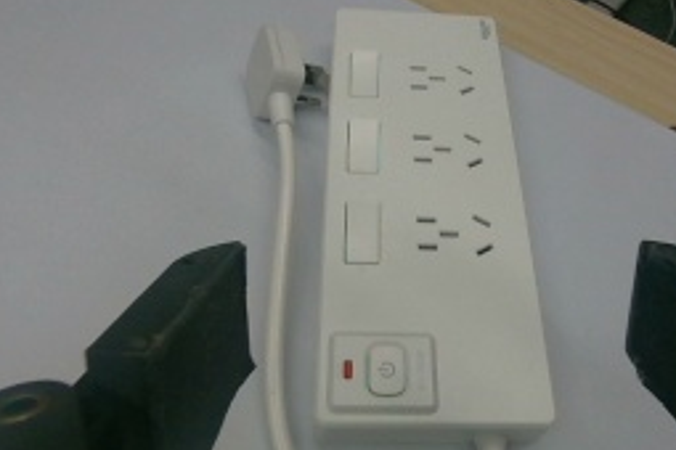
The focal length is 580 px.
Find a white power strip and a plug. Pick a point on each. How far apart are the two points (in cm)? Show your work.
White power strip: at (436, 205), depth: about 24.1 cm
Plug: at (277, 62), depth: about 26.0 cm
Difference across the image: about 9.6 cm
Depth difference = 26.0 - 24.1 = 1.9 cm
Total distance = sqrt(difference across the image^2 + depth difference^2) = sqrt(9.6^2 + 1.9^2) = 9.8 cm
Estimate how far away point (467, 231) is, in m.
0.24
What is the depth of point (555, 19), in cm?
37.9
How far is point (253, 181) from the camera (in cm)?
27.0
